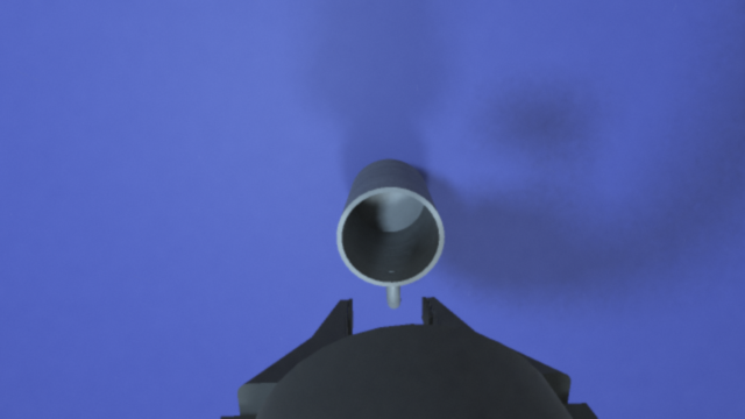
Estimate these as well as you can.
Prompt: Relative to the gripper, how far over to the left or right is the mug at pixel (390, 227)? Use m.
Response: Right by 0.014 meters.

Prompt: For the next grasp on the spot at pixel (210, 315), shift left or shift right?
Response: Left.

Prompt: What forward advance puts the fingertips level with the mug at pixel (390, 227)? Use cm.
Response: Around 15.6 centimeters.

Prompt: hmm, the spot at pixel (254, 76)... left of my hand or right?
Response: Left.

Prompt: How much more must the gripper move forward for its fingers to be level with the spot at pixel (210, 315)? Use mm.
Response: Around 177 millimeters.

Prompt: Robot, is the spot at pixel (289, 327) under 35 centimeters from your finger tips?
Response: Yes.

